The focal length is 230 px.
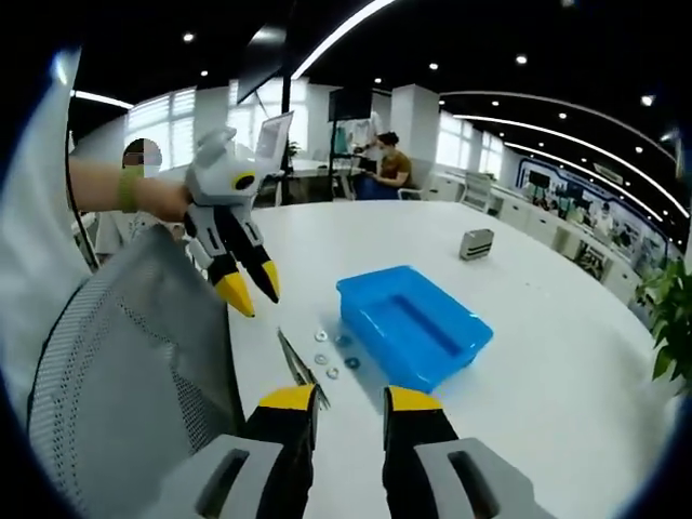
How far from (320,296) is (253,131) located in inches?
152.97

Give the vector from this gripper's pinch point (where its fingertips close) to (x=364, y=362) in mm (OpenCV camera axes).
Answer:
(14, 34, 117)

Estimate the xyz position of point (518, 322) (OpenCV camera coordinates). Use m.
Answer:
(0.289, 0.079, 0.306)

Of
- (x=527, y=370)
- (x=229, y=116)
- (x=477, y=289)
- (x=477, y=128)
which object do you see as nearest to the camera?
(x=527, y=370)

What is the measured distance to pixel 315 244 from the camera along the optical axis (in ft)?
1.610

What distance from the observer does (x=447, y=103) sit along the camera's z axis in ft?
10.871

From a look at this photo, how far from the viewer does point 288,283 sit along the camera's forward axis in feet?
1.184

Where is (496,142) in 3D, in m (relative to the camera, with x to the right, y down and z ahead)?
(4.056, -3.685, 4.482)

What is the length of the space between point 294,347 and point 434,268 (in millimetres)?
319

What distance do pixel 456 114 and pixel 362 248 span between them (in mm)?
5373

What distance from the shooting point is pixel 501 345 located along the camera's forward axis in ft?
0.871

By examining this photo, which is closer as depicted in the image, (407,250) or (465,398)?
(465,398)

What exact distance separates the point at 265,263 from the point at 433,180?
334.3cm

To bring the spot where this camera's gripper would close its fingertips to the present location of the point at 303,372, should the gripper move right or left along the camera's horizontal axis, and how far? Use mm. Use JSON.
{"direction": "left", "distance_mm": 52}

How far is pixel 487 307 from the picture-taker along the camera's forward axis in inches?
13.44

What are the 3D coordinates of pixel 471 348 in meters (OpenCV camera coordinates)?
(0.123, 0.072, 0.198)

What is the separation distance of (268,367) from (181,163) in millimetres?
4135

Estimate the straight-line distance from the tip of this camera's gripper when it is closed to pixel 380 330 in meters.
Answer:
0.099

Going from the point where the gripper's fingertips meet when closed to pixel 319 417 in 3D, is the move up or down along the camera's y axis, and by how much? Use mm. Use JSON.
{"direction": "down", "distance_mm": 69}

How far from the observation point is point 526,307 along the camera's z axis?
343 mm

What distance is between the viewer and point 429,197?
313.0cm

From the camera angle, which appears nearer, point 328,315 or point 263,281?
point 263,281

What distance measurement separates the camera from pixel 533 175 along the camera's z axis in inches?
128.93

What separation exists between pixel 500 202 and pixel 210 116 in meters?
4.426

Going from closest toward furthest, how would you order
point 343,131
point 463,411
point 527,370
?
1. point 463,411
2. point 527,370
3. point 343,131

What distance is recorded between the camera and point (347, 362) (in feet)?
0.788
